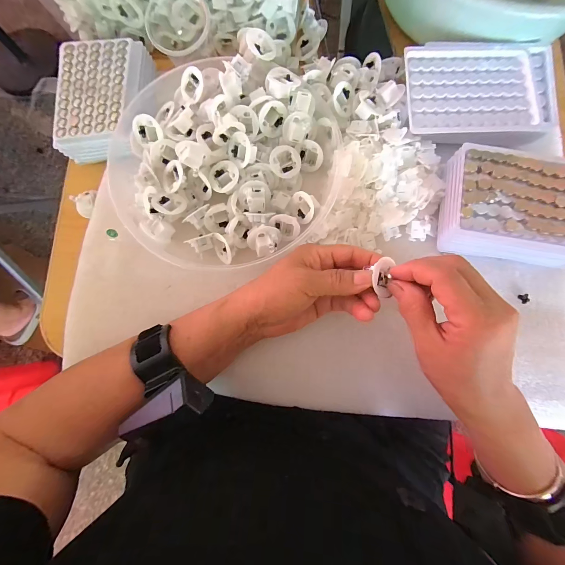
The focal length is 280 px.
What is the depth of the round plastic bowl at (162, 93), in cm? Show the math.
Endpoints: (105, 167), (344, 166)
True size ≈ 24.9 cm
Size in pixels = √((344 - 105)² + (167 - 166)²) = 239 px
Depth = focal length · true size / size in pixels = 280 · 24.9 / 239 = 29.2 cm
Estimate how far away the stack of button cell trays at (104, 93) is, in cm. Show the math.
Endpoints: (103, 40), (103, 161)
True size ≈ 14.0 cm
Size in pixels = 161 - 40 = 121 px
Depth = focal length · true size / size in pixels = 280 · 14.0 / 121 = 32.4 cm
